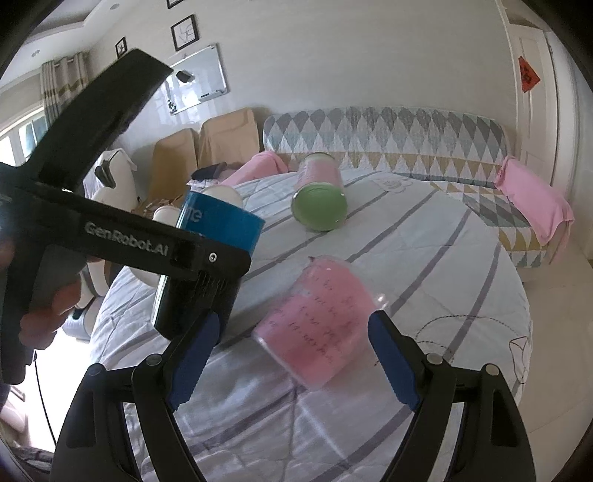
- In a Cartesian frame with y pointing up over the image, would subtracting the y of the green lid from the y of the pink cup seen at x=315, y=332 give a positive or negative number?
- Negative
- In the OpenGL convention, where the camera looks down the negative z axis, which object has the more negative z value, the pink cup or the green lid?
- The green lid
